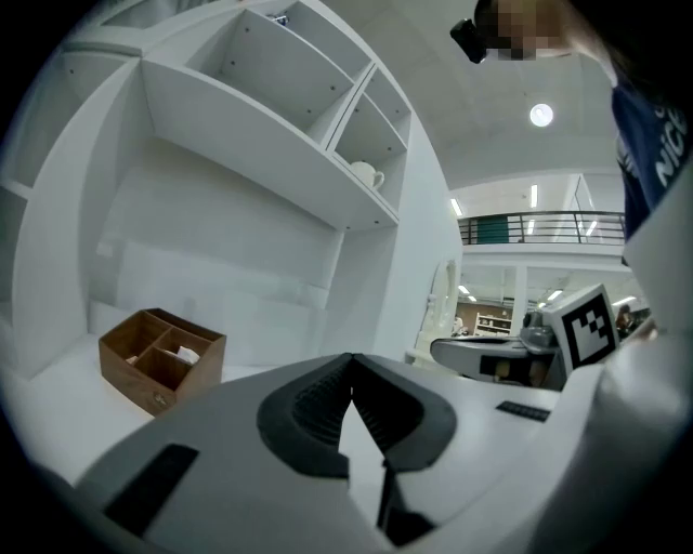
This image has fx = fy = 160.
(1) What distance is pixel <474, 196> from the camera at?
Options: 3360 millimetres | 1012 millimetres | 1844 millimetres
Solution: 3360 millimetres
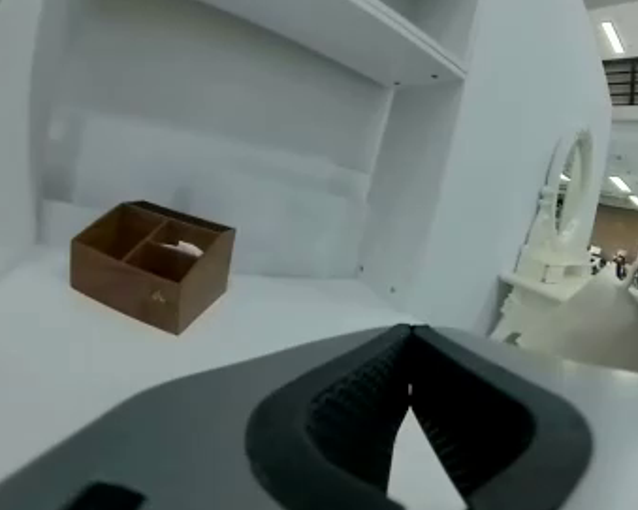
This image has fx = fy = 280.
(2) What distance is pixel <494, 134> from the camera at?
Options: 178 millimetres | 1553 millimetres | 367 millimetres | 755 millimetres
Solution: 755 millimetres
